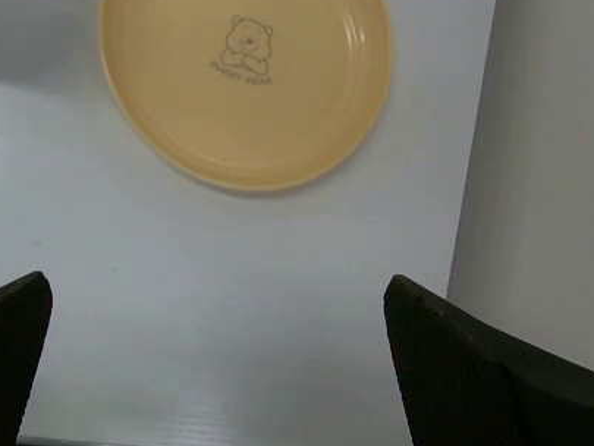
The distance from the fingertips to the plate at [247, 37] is 27.7 cm.
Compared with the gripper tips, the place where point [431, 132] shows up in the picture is higher.
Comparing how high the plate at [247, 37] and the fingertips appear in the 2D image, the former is higher.
